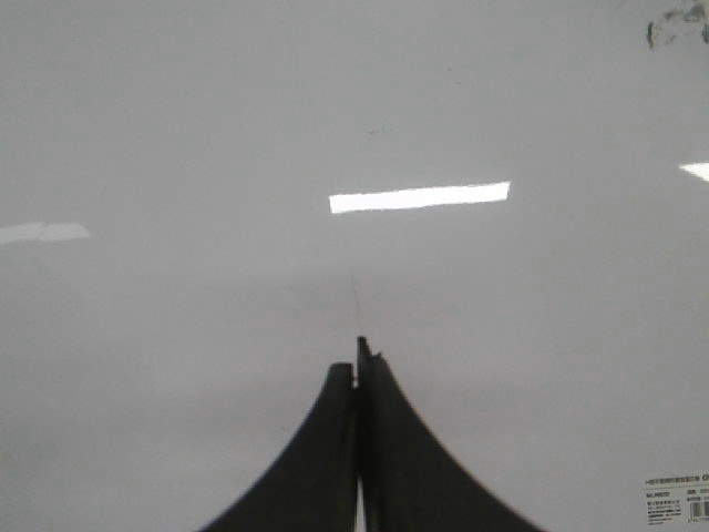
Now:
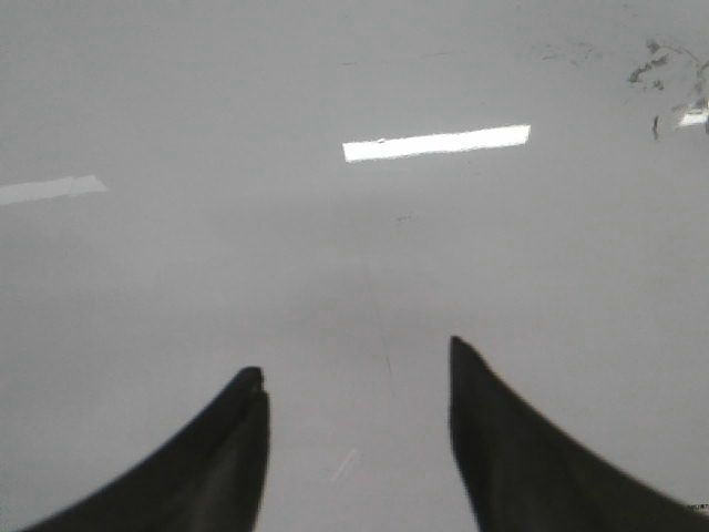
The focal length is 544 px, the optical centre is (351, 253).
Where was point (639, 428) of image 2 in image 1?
[645, 370]
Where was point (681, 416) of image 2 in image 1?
[693, 355]
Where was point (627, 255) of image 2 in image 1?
[624, 171]
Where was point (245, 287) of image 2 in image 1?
[195, 207]
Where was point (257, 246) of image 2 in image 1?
[211, 160]
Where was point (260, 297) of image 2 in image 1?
[212, 219]
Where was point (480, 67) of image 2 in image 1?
out of view
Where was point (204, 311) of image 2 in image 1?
[147, 236]
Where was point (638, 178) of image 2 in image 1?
[633, 88]
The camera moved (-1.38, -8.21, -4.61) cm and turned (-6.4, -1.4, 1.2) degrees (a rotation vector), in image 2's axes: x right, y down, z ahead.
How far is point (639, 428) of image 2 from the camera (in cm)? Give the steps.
In image 1: (645, 370)
Lens distortion: small
Without the rotation = (645, 370) rotated by (6.4, 1.4, -1.2) degrees = (659, 303)
Parallax in y = 303 − 428 = -125 px
Pixels from centre = 303 − 253 = 50 px
Depth = (focal length × move down − pixels from centre × move ahead) ÷ parallax = (544 × (-8.21) − 50 × (-4.61)) ÷ (-125) = (-4466.24 − (-230.5)) ÷ (-125) = -4235.74 ÷ (-125) = 33.9 cm
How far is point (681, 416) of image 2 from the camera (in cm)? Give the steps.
In image 1: (693, 355)
Lens distortion: small
Without the rotation = (693, 355) rotated by (6.4, 1.4, -1.2) degrees = (708, 287)
Parallax in y = 287 − 416 = -129 px
Pixels from centre = 287 − 253 = 34 px
Depth = (focal length × move down − pixels from centre × move ahead) ÷ parallax = (544 × (-8.21) − 34 × (-4.61)) ÷ (-129) = (-4466.24 − (-156.74)) ÷ (-129) = -4309.5 ÷ (-129) = 33.4 cm
